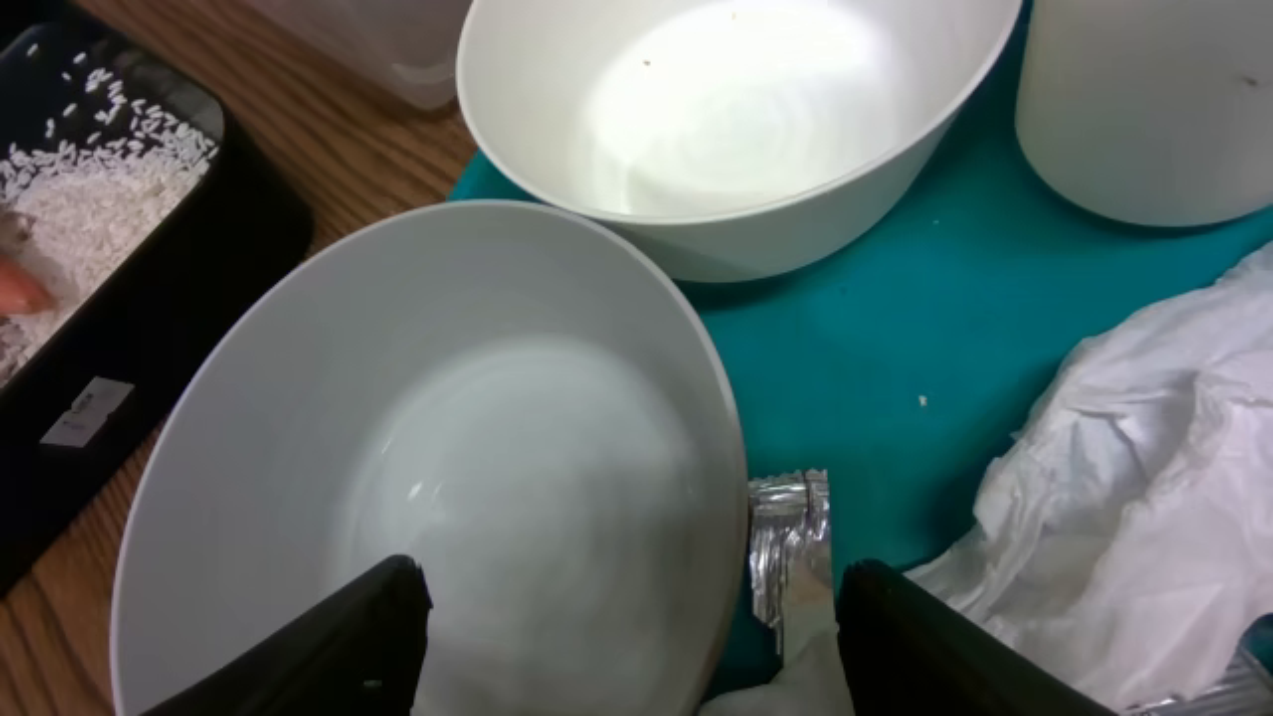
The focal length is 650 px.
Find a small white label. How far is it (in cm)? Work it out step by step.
Position in the image: (90, 414)
Endpoints: (61, 444), (116, 381)
Apparent size = sqrt((116 - 61)**2 + (444 - 381)**2) = 84 px
True size ~ 2.2 cm
Depth = focal length * true size / apparent size = 650 * 2.2 / 84 = 17.0 cm
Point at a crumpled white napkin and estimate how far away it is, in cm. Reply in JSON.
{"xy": [1114, 458], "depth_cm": 9.3}
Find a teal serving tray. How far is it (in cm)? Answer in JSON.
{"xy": [935, 299], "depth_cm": 14.8}
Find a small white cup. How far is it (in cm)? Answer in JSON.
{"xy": [1174, 100], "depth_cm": 10.7}
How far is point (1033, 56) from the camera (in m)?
0.13
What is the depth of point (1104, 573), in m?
0.08
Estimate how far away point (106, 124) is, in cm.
26.5
